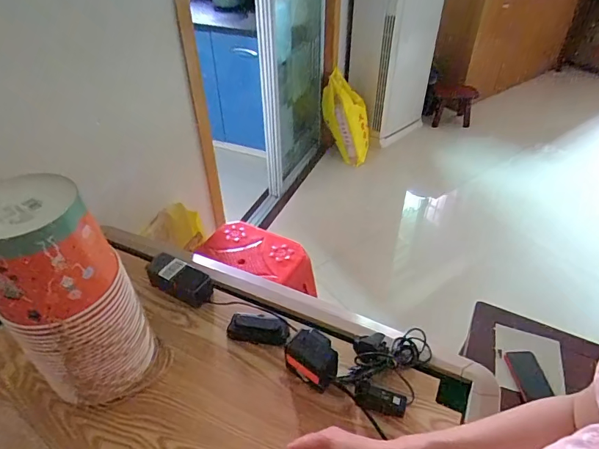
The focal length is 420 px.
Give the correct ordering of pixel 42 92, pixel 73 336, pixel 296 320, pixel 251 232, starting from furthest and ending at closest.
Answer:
pixel 42 92 → pixel 251 232 → pixel 296 320 → pixel 73 336

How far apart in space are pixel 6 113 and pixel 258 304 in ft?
3.901

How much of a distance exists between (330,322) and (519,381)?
2.028 feet

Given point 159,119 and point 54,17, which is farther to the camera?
point 159,119

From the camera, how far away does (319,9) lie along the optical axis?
2072 mm

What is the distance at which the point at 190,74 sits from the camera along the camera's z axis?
1.380 meters

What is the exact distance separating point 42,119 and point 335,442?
1459mm

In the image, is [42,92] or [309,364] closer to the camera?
[309,364]

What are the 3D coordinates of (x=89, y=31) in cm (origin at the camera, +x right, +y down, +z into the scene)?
(-63.7, -58.4, 127.9)

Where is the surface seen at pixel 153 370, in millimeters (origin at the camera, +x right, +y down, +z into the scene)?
(-245, 245, 705)

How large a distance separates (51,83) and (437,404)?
1453 millimetres

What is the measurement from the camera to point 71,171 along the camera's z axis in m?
1.551

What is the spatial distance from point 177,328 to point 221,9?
228.8 centimetres

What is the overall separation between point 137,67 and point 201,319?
955 millimetres

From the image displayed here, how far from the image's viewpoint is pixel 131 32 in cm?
128.7

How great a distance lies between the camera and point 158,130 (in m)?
1.538

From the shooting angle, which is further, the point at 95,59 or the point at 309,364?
the point at 95,59

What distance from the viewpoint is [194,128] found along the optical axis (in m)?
1.542

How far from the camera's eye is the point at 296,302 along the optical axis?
2.657 ft

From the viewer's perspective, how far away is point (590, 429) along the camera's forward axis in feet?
1.001

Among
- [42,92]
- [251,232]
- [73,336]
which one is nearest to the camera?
[73,336]

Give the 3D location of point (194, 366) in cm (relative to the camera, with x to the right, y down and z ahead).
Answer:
(-17.8, 24.0, 71.1)

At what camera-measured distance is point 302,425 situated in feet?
2.094
